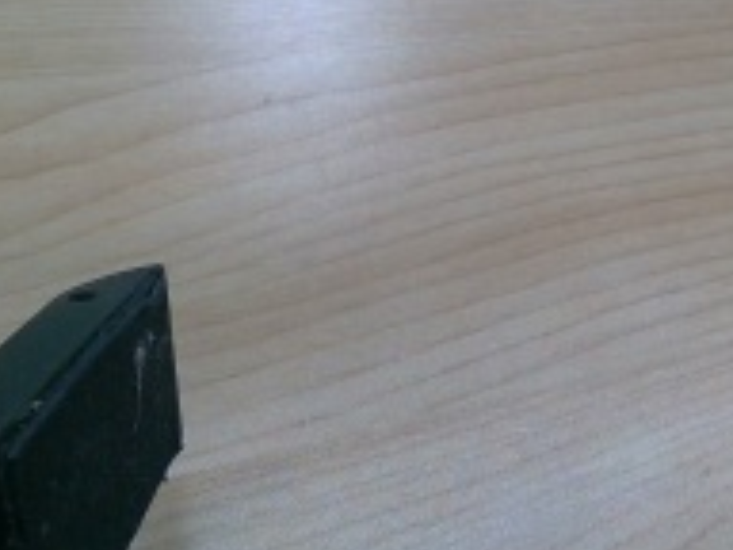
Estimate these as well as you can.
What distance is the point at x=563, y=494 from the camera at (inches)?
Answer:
4.7
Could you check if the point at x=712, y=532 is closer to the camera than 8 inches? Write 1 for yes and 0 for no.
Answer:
1
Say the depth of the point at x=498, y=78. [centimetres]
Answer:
18.1
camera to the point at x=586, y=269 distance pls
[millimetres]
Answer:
149
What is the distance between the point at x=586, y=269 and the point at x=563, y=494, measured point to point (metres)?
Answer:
0.045
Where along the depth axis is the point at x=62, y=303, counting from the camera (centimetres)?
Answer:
8.4
